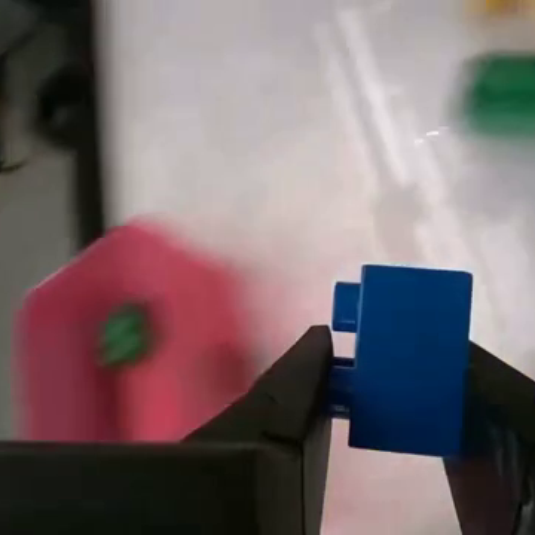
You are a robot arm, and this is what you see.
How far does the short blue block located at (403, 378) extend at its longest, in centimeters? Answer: 3.1 cm
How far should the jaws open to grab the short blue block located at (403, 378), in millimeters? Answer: 19 mm
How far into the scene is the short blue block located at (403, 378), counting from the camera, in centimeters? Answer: 8.1 cm
